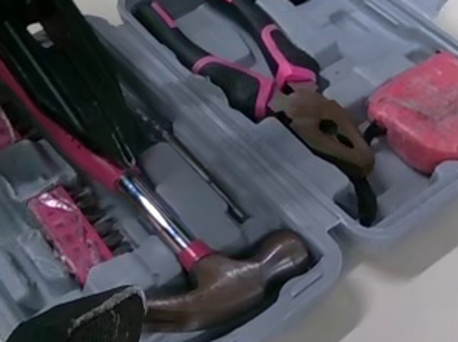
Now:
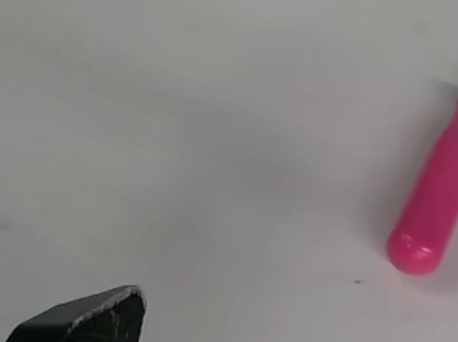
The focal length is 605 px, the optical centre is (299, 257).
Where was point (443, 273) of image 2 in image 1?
out of view
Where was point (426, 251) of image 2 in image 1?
out of view
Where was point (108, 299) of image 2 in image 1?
on the gripper
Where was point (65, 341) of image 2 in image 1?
on the gripper
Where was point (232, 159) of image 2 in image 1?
out of view
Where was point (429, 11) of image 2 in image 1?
out of view
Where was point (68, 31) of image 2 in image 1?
out of view
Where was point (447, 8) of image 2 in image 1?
out of view
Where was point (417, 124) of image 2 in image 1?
out of view
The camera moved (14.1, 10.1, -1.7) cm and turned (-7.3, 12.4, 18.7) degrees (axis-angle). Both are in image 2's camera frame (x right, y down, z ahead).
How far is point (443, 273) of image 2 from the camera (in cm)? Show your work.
Match in image 1: out of view, so can't triangulate
Depth by eye ≈ 22.1 cm
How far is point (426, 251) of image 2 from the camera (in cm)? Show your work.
Match in image 1: out of view, so can't triangulate
Depth by eye ≈ 20.6 cm
